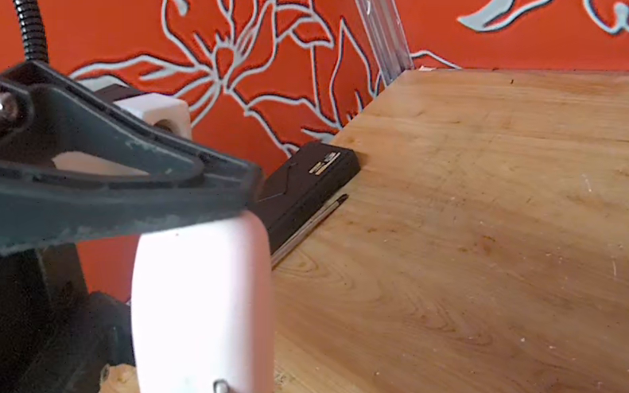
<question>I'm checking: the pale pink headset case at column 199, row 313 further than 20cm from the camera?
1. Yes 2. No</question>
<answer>2</answer>
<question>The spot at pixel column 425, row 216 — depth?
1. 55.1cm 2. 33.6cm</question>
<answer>1</answer>
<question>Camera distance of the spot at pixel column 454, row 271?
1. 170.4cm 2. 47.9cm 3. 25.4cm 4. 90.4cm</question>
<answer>2</answer>
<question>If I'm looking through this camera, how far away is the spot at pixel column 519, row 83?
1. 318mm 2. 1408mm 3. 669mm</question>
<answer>3</answer>
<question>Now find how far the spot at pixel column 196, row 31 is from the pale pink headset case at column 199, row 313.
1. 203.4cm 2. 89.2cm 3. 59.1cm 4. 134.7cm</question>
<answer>3</answer>
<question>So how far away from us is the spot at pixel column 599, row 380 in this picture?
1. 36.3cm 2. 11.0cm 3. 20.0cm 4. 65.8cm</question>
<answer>1</answer>
